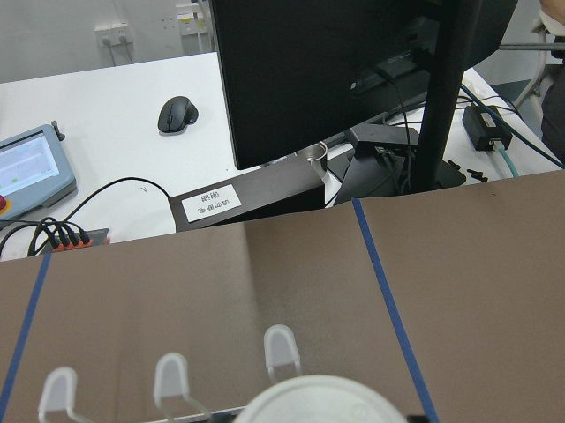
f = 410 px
Between the point at (479, 376) and the point at (36, 187), the more distant from the lens is the point at (36, 187).
Measured from the camera, the point at (524, 345) is forty centimetres away.
The point at (312, 84) appears at a camera distance of fifty centimetres.
The z-distance from the camera to the point at (523, 289) is forty-three centimetres.
